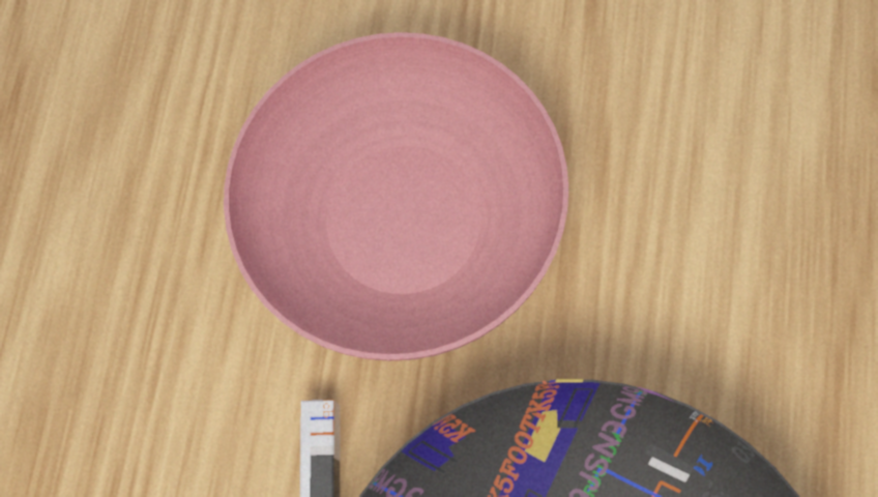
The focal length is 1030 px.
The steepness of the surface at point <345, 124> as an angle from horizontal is 35 degrees.
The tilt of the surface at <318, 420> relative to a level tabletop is 0 degrees.
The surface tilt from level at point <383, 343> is 49 degrees.
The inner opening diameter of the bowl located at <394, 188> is 16 cm.
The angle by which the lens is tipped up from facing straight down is 17 degrees.
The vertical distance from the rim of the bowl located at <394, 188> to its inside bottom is 5 cm.
